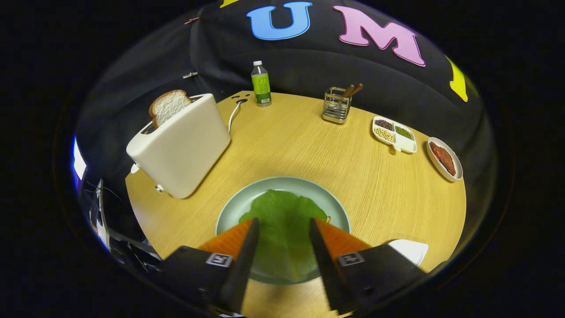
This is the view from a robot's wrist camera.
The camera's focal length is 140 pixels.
1. I want to know how far pixel column 328, row 174 is from the camera.
A. 58.3 cm
B. 28.0 cm
C. 40.4 cm
D. 19.4 cm
B. 28.0 cm
2. Pixel column 213, row 174 — depth?
A. 51.5 cm
B. 29.3 cm
B. 29.3 cm
3. how far between pixel column 338, row 249 and pixel column 291, row 131
A. 354.8 cm
B. 163.5 cm
C. 34.7 cm
D. 75.4 cm
C. 34.7 cm
